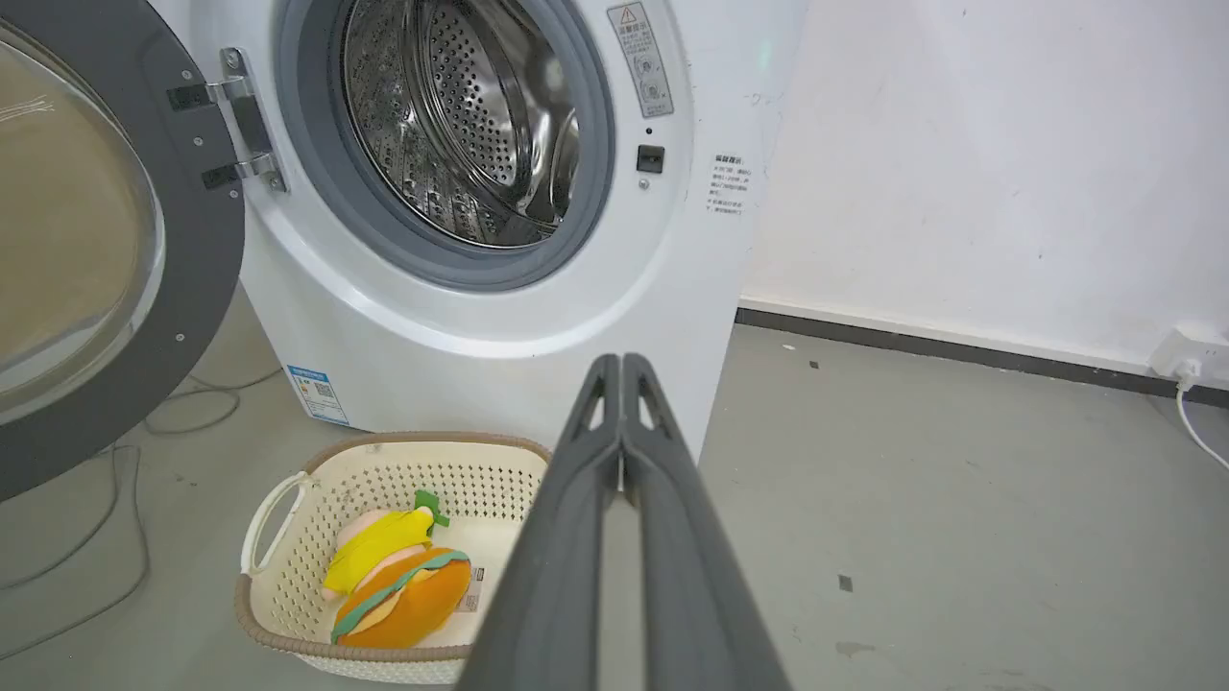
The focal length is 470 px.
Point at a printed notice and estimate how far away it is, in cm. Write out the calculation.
Location: (732, 174)
Edges: (724, 213), (734, 154)
Apparent size = sqrt((734 - 724)^2 + (213 - 154)^2) = 60 px
Actual size ≈ 4.6 cm
Distance = focal length * actual size / apparent size = 470 * 4.6 / 60 = 36.0 cm
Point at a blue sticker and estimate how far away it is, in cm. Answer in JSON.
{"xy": [313, 385], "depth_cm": 68.0}
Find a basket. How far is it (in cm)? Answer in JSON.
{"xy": [480, 471], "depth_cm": 58.8}
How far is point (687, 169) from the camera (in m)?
0.384
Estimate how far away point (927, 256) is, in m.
0.873
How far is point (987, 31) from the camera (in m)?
0.663
